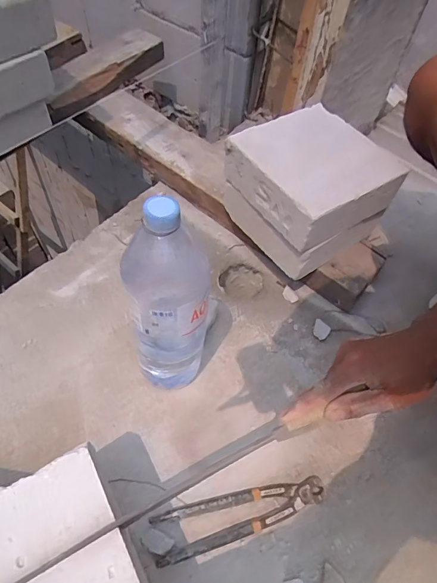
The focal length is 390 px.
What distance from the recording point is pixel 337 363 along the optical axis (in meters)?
0.385

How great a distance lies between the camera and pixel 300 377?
0.606 meters

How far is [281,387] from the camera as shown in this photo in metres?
0.595

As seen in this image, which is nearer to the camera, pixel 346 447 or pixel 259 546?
pixel 259 546

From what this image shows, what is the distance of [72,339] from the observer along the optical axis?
24.30 inches

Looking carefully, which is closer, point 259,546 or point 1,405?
point 259,546

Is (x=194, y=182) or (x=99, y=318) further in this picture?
(x=194, y=182)

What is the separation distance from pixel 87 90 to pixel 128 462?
2.555ft

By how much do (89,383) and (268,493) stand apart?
0.295 meters

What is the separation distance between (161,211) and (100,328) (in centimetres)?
36.2

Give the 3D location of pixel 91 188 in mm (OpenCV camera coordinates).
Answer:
(-618, -502, 1897)

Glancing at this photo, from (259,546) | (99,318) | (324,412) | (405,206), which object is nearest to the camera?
(324,412)

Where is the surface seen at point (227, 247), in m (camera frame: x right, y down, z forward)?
(0.018, -0.083, 0.744)

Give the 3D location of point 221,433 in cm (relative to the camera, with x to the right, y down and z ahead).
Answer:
(0.5, 20.0, 55.0)

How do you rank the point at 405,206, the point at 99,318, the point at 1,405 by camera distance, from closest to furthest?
the point at 1,405, the point at 99,318, the point at 405,206

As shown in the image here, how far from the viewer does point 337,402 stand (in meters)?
0.375

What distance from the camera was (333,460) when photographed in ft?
1.776

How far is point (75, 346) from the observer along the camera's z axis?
0.611 m

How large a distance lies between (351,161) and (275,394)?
35.9cm

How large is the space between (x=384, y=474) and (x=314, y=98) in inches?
30.65

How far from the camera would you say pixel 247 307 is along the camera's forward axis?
0.671 metres

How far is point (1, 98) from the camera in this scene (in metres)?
0.656

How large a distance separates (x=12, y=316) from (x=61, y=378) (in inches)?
5.41
